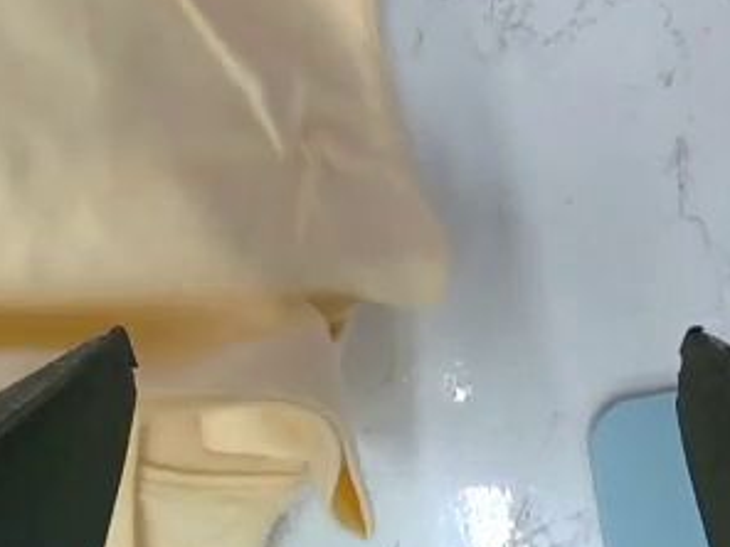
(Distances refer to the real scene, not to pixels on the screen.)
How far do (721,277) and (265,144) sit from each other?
4.91 inches

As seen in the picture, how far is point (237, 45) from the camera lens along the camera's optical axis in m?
0.235

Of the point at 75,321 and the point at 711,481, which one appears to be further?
the point at 75,321

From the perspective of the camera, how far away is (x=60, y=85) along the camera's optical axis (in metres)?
0.214

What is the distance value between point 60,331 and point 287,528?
7.7 centimetres

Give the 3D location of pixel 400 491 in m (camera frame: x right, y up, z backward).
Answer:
(0.009, -0.056, -0.251)

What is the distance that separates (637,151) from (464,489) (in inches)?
3.93

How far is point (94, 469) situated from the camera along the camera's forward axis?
136 millimetres

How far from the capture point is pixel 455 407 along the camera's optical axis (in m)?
0.251

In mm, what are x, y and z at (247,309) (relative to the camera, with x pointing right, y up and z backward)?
(-26, -8, -219)

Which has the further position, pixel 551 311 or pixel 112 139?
pixel 551 311

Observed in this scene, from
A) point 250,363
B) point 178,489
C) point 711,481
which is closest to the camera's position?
point 711,481

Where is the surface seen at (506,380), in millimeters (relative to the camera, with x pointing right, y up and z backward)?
(37, -28, -251)

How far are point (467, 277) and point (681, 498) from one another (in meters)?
0.080

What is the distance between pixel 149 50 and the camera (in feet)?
0.740

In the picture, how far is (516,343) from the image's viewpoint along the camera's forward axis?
0.252 m

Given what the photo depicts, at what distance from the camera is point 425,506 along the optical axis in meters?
0.250

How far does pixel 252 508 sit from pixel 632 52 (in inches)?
6.04

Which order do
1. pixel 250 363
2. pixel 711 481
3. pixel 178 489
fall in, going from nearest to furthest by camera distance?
1. pixel 711 481
2. pixel 250 363
3. pixel 178 489

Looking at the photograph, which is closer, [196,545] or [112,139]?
[112,139]

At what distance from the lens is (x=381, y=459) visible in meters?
0.251

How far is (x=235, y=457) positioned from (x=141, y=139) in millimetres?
78

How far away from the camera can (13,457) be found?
0.109 metres
